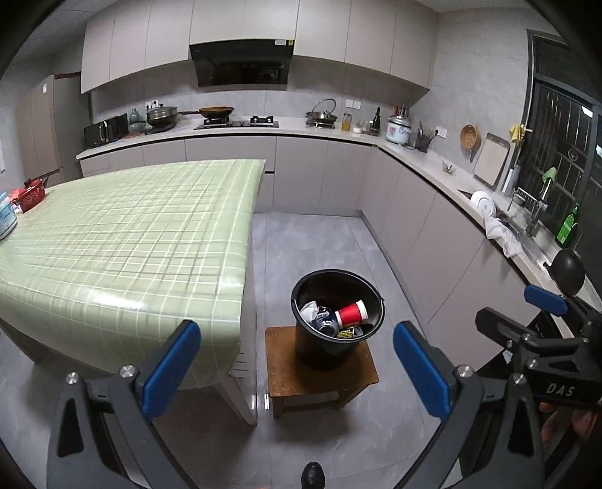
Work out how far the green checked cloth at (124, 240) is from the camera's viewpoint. The range from the camera to the green checked cloth at (124, 240) is 35.9 cm.
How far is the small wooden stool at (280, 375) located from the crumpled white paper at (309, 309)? The estimated distance from the crumpled white paper at (309, 309) to the small wooden stool at (280, 375) is 22.2 cm.
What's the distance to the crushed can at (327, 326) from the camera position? In camera coordinates, the crushed can at (327, 326) has a depth of 55.6 cm.
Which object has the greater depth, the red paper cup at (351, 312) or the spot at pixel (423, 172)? Depth comparison of the red paper cup at (351, 312) and the spot at pixel (423, 172): the farther is the spot at pixel (423, 172).
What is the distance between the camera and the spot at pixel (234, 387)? The z-distance from the camera to the spot at pixel (234, 387) is 43.8 cm.
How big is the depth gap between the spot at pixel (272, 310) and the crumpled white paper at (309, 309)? Relative to the crumpled white paper at (309, 309), the spot at pixel (272, 310) is further back by 69.1 cm.
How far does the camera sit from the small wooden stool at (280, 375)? The distance from the camera to the small wooden stool at (280, 375) is 60.9 cm.
